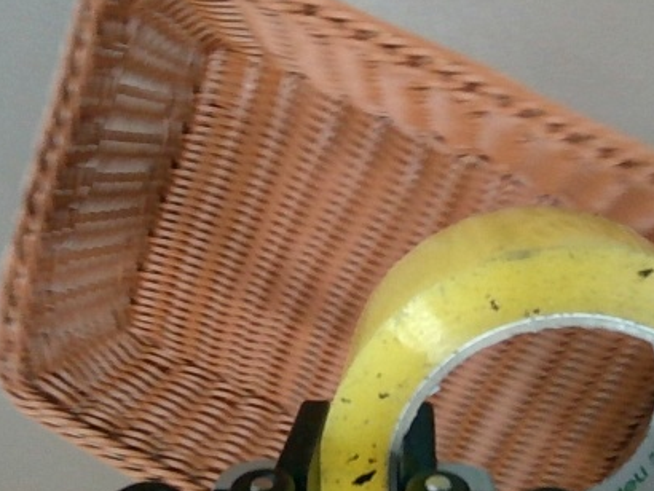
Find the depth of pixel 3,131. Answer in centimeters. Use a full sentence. Pixel 3,131 lies at roughly 37.4 centimeters from the camera.
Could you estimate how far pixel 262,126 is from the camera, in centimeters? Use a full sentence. From the lens, pixel 262,126 is about 31.8 centimeters away.
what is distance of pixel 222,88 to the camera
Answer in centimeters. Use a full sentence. The estimated depth of pixel 222,88 from the camera is 32.1 centimeters.
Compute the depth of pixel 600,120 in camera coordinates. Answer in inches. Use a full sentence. From where the picture was taken, pixel 600,120 is about 10.8 inches away.
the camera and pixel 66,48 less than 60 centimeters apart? Yes.
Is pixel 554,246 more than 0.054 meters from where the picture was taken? Yes.
